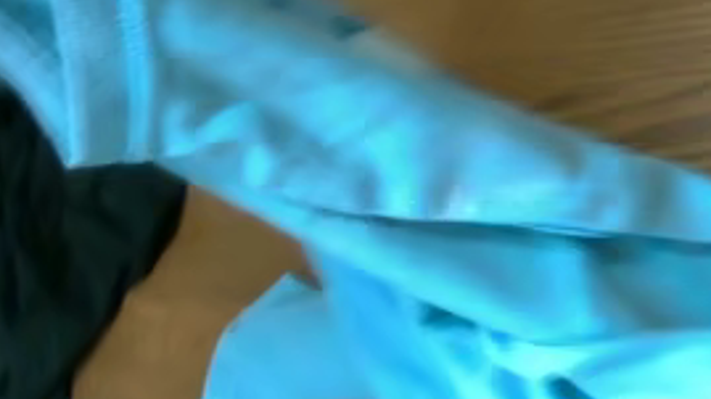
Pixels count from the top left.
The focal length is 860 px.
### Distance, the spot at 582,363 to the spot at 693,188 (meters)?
About 0.080 m

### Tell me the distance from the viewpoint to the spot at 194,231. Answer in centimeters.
About 59.5 cm

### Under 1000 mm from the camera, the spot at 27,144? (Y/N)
Y

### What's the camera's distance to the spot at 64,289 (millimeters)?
About 651 mm

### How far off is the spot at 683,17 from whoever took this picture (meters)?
About 0.370 m

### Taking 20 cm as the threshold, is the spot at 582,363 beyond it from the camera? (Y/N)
Y

